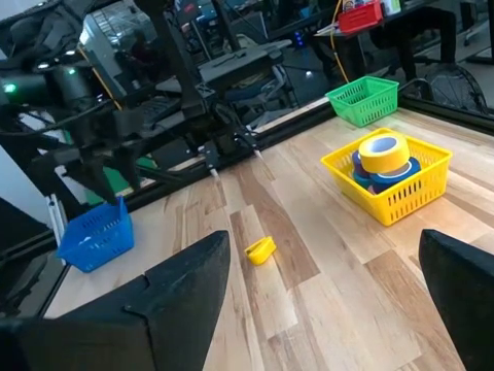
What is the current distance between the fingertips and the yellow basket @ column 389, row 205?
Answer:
My estimate: 0.289 meters.
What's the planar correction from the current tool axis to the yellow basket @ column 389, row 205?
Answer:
The gripper should go 0.094 meters to the right and 0.100 meters down.
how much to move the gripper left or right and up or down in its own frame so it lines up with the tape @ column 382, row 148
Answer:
The alignment correction needed for the tape @ column 382, row 148 in the gripper frame is 0.098 meters to the right and 0.051 meters down.
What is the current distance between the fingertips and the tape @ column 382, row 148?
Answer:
My estimate: 0.341 meters.
